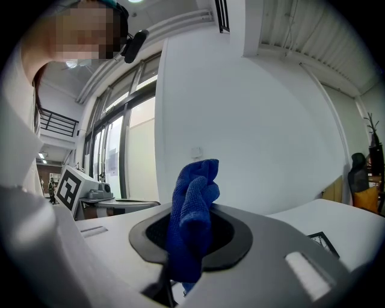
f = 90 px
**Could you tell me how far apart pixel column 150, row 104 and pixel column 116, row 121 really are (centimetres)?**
96.2 cm

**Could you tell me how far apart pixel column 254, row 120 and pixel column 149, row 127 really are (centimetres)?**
135.7 cm

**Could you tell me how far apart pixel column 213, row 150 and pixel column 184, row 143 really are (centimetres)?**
24.6 cm

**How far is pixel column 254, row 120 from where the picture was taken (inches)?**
24.4 in

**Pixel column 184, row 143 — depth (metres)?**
0.739 m

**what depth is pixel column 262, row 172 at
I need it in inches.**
21.8 in

